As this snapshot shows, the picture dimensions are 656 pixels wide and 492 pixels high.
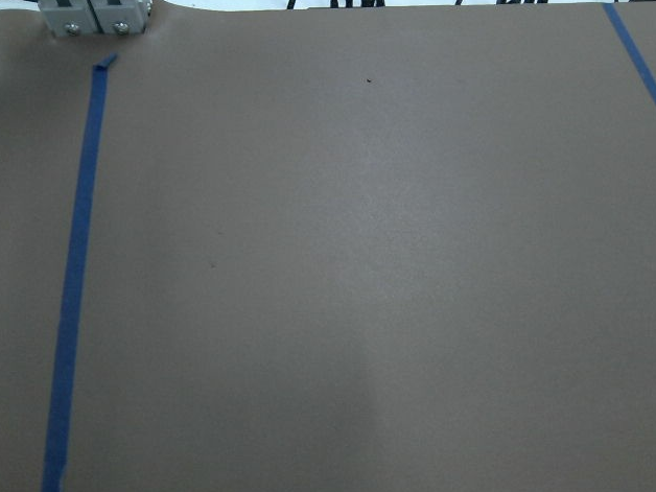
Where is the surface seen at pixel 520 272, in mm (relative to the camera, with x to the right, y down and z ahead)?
(112, 15, 282)

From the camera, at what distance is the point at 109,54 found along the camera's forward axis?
1.109 ft

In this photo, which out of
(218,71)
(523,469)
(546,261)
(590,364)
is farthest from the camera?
(218,71)

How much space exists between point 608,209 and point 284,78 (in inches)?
9.16

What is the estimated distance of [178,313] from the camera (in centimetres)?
25.6

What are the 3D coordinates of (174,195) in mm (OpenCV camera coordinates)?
(-92, -30, 290)

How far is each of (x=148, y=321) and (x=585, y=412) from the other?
23.0cm

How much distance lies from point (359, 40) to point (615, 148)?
19.8cm

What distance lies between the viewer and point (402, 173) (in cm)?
30.9

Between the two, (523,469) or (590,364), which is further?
(590,364)

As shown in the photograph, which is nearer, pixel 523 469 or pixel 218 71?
pixel 523 469

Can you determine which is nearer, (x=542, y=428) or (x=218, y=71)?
(x=542, y=428)

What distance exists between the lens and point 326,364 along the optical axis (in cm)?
24.8

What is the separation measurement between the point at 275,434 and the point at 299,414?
1.4 cm

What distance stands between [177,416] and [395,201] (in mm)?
172

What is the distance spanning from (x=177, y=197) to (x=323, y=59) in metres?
0.153

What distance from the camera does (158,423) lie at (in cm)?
23.0

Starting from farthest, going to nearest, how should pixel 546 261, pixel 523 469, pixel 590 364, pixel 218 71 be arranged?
pixel 218 71, pixel 546 261, pixel 590 364, pixel 523 469

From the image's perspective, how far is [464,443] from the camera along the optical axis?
0.234m

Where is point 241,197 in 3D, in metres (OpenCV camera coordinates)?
(-0.052, -0.029, 0.292)

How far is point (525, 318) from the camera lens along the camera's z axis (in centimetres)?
26.9

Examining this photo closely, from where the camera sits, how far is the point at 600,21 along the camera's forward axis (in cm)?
39.6

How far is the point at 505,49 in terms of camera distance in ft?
1.220
